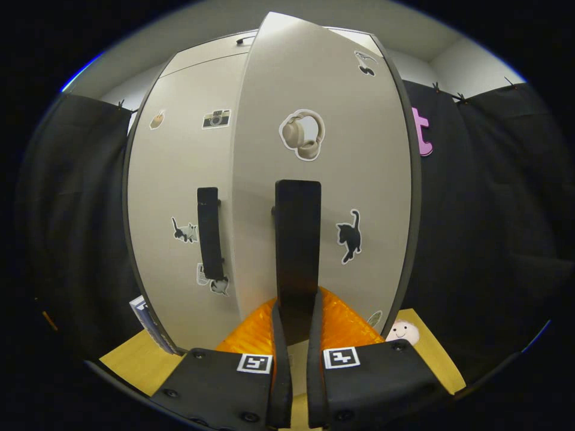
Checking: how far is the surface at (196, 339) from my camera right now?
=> About 0.19 meters
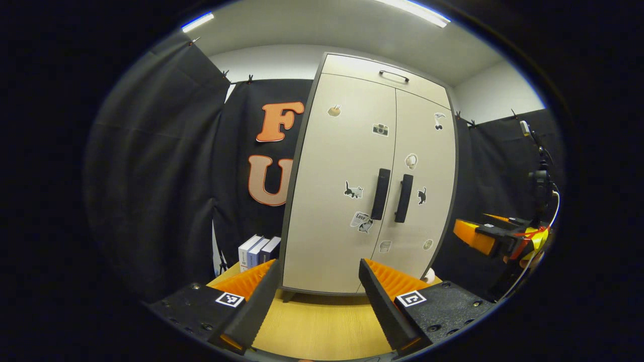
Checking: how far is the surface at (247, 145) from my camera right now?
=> About 0.89 meters
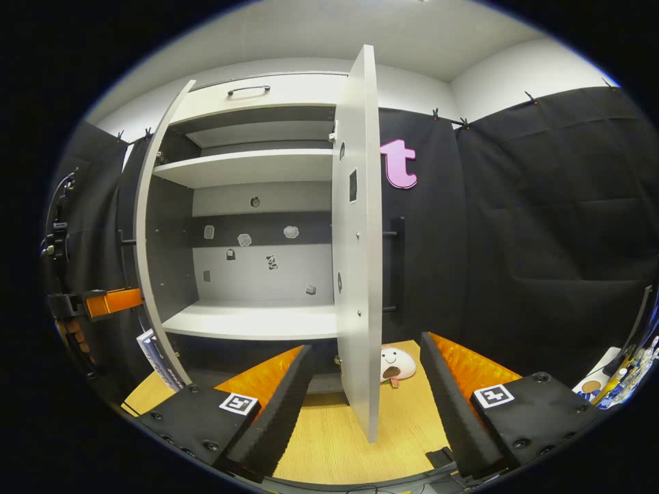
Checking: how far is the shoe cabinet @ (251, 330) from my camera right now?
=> About 0.48 meters
